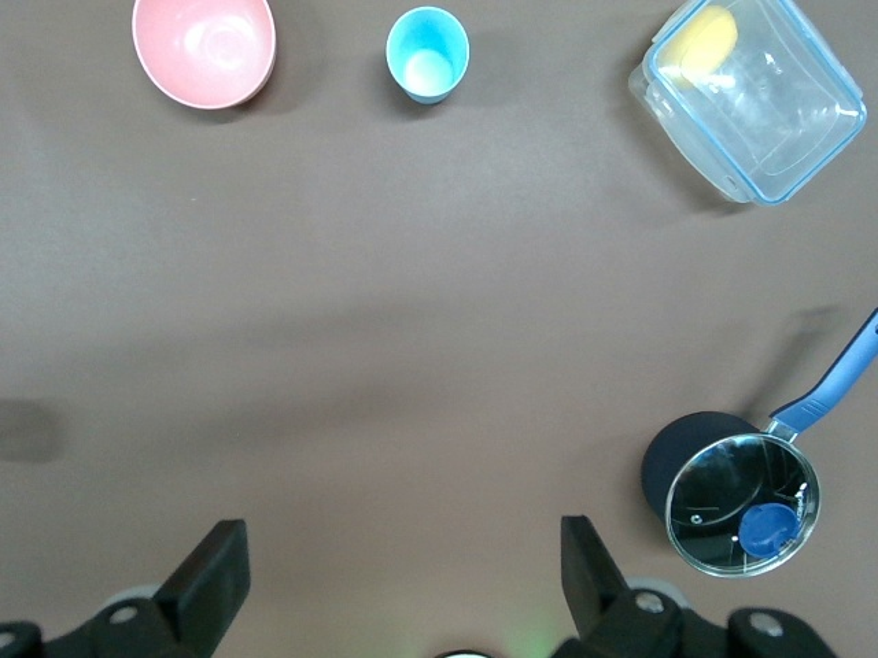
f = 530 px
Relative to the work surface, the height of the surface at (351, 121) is 0 millimeters.
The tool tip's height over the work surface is 455 millimeters.
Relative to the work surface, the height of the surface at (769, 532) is 127 millimeters.
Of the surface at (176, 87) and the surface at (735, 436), the surface at (735, 436) is higher.
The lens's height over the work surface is 604 millimeters.
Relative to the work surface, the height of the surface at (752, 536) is 126 millimeters.
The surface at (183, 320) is 0 millimeters above the work surface.
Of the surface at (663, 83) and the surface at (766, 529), the surface at (663, 83) is lower.
